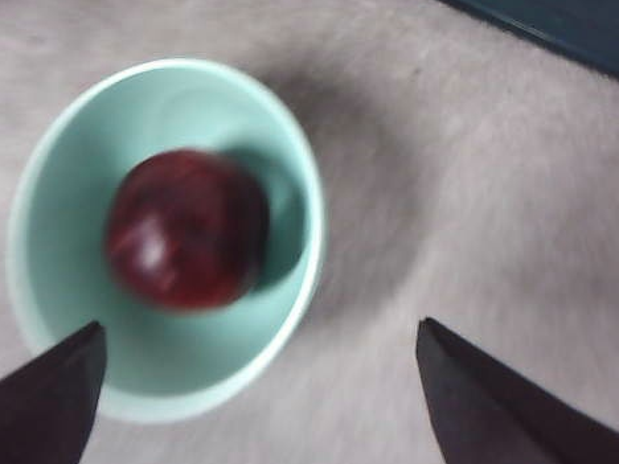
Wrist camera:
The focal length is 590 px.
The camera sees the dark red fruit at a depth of 20 centimeters.
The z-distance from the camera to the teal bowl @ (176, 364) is 22 centimeters.
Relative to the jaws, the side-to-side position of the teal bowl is 3 centimeters left.
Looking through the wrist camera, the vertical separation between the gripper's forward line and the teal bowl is 6 centimeters down.
